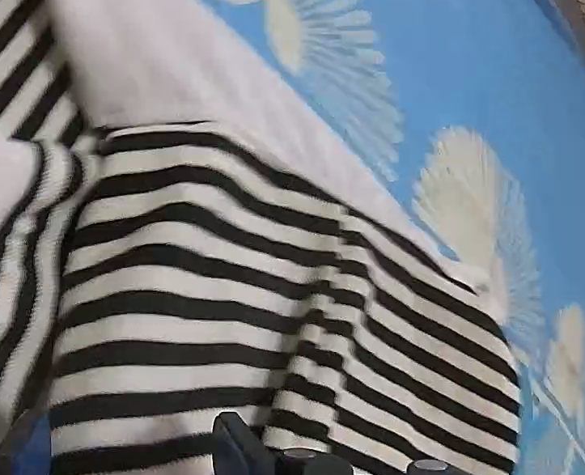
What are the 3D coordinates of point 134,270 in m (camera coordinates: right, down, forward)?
(-0.047, 0.010, 0.175)

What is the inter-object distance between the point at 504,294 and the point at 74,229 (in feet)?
1.218

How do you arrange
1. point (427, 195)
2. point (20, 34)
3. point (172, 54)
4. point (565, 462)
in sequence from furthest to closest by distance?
point (565, 462)
point (427, 195)
point (172, 54)
point (20, 34)

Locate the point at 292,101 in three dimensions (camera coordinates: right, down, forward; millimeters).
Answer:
(2, -63, 278)

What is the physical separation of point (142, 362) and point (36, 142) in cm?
8.0

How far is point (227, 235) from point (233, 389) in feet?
0.170

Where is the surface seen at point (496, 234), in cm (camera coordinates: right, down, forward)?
(16.4, -0.5, 46.0)

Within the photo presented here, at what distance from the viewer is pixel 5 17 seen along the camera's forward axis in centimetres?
18.4

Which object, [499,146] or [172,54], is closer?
[172,54]

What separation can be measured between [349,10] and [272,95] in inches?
5.10

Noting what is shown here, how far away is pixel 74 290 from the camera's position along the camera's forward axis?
0.167m

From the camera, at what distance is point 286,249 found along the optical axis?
0.224 m

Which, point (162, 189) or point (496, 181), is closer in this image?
point (162, 189)

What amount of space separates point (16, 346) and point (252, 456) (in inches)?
3.58

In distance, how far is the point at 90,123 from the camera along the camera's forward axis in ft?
0.640

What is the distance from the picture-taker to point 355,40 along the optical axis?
0.355m

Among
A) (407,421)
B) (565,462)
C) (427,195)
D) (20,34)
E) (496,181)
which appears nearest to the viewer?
(20,34)

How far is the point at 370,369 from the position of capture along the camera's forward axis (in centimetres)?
24.7

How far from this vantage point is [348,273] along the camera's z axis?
243 mm

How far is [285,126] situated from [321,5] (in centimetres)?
11.7

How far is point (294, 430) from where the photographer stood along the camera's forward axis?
0.208 meters

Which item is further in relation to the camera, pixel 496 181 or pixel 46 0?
pixel 496 181

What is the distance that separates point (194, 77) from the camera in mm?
226
